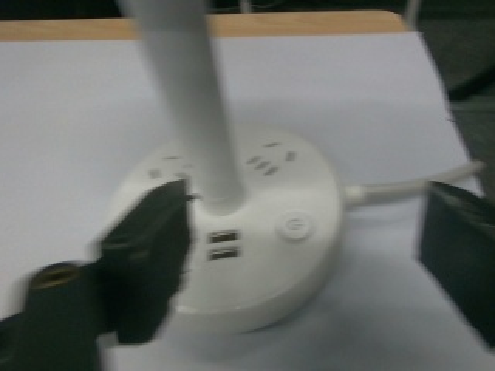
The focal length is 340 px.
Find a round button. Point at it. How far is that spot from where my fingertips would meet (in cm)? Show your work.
Where the fingertips would meet: at (298, 204), depth ≈ 11.2 cm
Round button: at (293, 223), depth ≈ 15.6 cm
Ahead = object depth - fingertip depth = 15.6 - 11.2 = 4.4 cm
Right of the fingertips ≈ 0.1 cm
Down from the fingertips ≈ 1.1 cm
Distance = √(ahead² + right² + down²) = √(4.4² + 0.1² + 1.1²) = 4.5 cm
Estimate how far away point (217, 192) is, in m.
0.153
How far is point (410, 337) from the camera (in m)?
0.150
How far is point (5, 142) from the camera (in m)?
0.254
